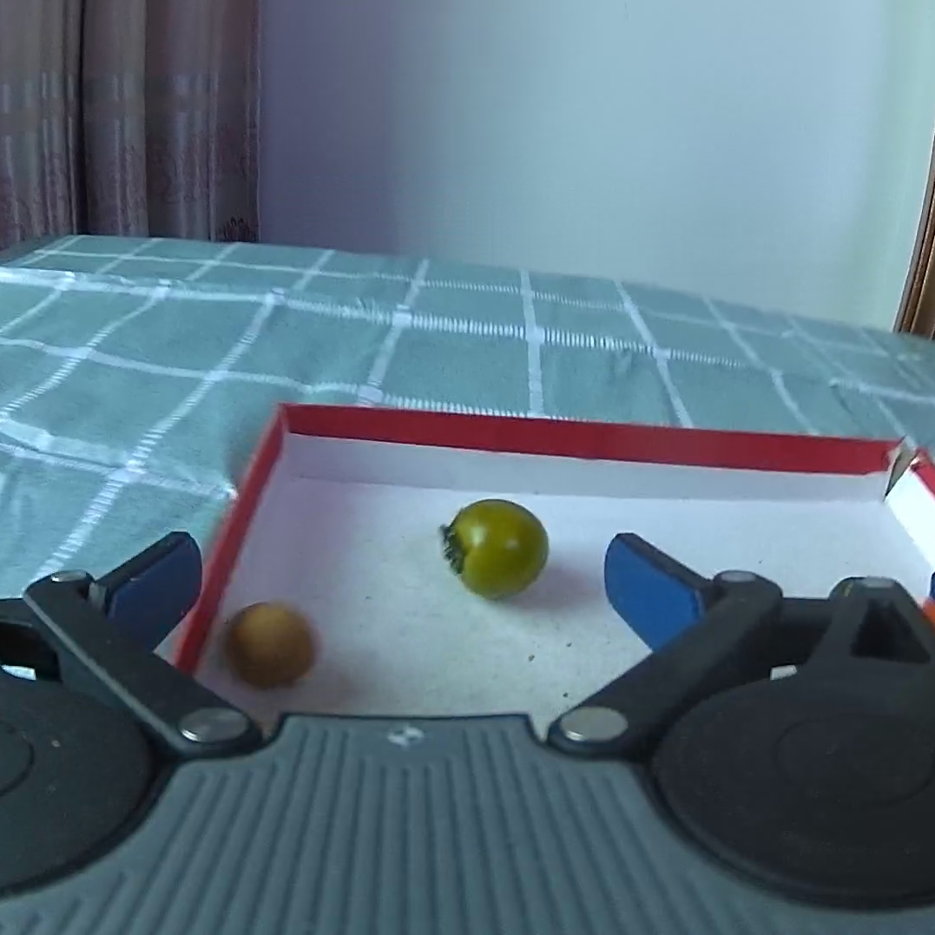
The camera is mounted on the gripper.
Q: From which side should air be blown at the small brown round fruit @ (269, 645) to move it away from the photo's middle, left or right?
A: right
Q: Coming at the green tomato @ (497, 547) from the side opposite the small brown round fruit @ (269, 645): is that the right or left in the camera image?
A: right
Q: Which way must the camera pan, right or left, for the green checked cloth @ (76, 372) to arrive at the middle of the frame?
A: left
